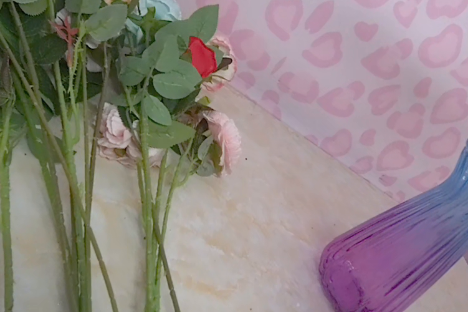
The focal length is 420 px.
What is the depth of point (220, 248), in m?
0.416
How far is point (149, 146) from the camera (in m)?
0.389
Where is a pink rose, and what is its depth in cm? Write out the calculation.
Pixel: (223, 129)
Opposite edges: (216, 111), (233, 163)
Span in pixels = sqrt((233 - 216)**2 + (163 - 111)**2) = 55 px
Physical span ~ 5.6 cm
Depth = focal length * physical span / span in pixels = 420 * 5.6 / 55 = 42.8 cm
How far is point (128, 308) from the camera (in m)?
0.313
